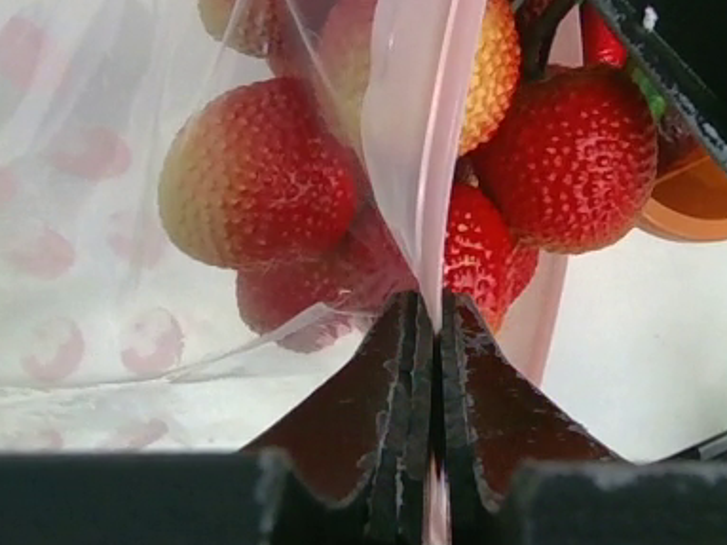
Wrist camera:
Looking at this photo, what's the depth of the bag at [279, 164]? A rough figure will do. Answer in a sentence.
That's 8 inches.
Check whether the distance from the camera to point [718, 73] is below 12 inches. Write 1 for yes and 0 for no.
1
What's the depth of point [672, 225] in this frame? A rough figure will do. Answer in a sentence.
It's roughly 12 inches from the lens.
